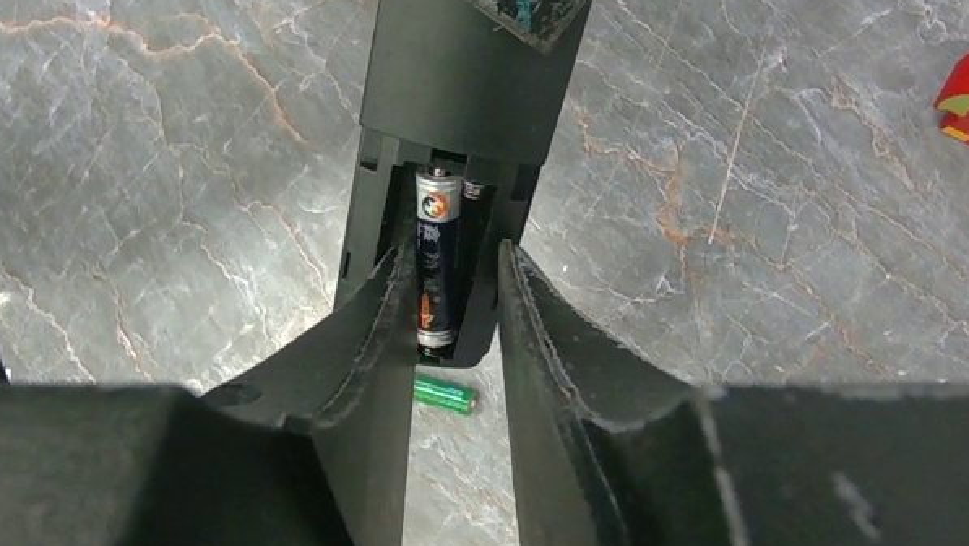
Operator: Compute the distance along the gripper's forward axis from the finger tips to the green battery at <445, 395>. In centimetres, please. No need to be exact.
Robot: 3 centimetres
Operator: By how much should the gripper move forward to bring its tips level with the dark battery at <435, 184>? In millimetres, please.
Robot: 6 millimetres
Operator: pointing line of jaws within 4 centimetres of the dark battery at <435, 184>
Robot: yes
